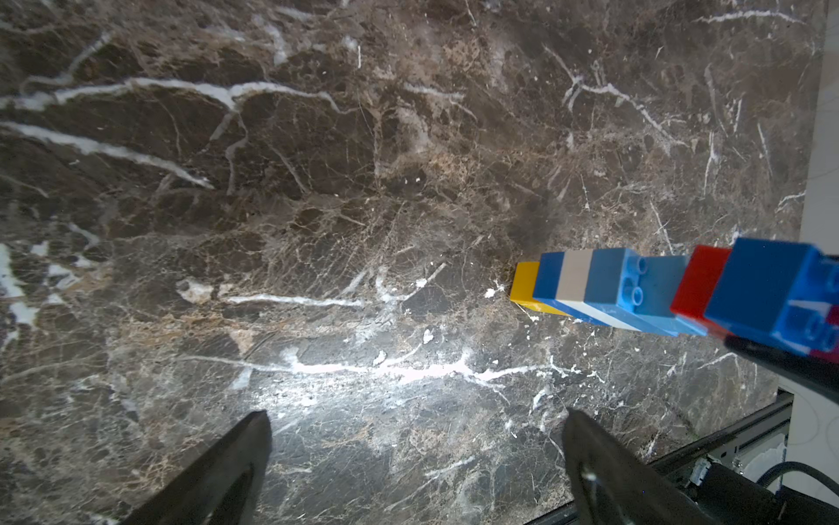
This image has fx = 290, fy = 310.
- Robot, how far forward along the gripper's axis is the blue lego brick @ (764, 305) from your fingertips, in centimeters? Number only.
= 2.2
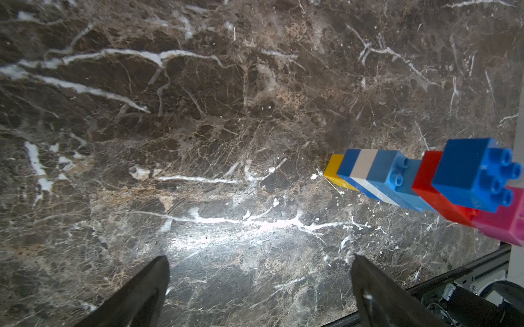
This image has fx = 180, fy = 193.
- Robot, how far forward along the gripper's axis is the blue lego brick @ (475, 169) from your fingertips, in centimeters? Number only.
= 3.3
